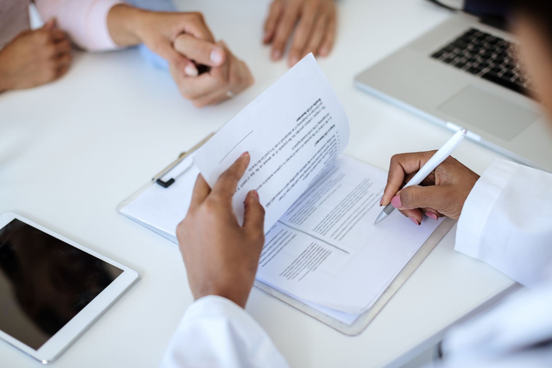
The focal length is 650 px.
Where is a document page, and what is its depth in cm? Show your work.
Location: (339, 241)
Endpoints: (273, 286), (397, 211)
Size in pixels = √((397 - 273)² + (286 - 211)²) = 145 px
True size ≈ 13.8 cm
Distance from the camera = focal length · true size / size in pixels = 650 · 13.8 / 145 = 61.9 cm
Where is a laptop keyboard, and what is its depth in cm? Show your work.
Location: (486, 60)
Endpoints: (448, 43), (534, 88)
Size in pixels = √((534 - 448)² + (88 - 43)²) = 97 px
True size ≈ 12.7 cm
Distance from the camera = focal length · true size / size in pixels = 650 · 12.7 / 97 = 85.1 cm
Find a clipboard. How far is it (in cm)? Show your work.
Location: (271, 291)
Endpoints: (133, 194), (395, 291)
Size in pixels = √((395 - 133)² + (291 - 194)²) = 279 px
True size ≈ 25.4 cm
Distance from the camera = focal length · true size / size in pixels = 650 · 25.4 / 279 = 59.2 cm
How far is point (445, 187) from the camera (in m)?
0.615
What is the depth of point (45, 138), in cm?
78.2
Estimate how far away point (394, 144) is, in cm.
73.7
